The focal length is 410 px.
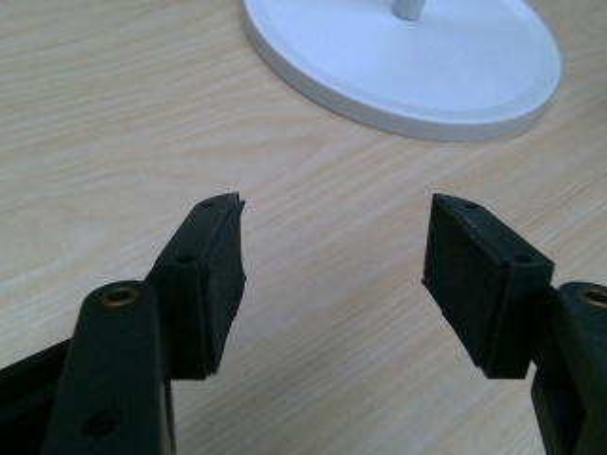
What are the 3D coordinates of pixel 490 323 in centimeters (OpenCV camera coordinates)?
(3.7, 1.9, 8.0)

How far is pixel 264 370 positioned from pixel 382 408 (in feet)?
0.139

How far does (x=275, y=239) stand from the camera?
0.171 metres

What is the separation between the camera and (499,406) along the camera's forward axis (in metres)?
0.147

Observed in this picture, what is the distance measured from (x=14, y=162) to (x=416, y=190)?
177 mm

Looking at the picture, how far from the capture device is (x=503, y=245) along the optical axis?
3.22 inches

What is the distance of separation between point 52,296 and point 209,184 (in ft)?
0.240

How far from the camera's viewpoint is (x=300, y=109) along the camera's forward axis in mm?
217

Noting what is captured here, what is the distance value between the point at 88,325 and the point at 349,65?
0.656 ft

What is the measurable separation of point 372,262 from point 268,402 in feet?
0.228

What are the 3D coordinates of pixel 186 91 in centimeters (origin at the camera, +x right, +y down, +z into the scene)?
(-5.9, -6.9, 21.1)

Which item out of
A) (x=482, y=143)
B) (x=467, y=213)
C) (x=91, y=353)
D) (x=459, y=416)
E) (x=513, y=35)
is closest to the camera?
(x=91, y=353)

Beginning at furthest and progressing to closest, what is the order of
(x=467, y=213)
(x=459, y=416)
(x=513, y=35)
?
(x=513, y=35)
(x=459, y=416)
(x=467, y=213)

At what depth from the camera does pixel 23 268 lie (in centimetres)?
14.8

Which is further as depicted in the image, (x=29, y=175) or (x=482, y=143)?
(x=482, y=143)

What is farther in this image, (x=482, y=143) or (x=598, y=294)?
(x=482, y=143)

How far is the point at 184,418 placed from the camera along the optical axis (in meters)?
0.130

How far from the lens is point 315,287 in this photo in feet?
0.531

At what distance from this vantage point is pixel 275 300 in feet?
0.512

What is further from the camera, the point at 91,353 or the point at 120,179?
the point at 120,179

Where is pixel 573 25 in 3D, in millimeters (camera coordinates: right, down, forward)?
(213, -159, 319)

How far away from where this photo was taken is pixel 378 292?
165 millimetres

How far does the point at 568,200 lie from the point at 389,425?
0.154 metres
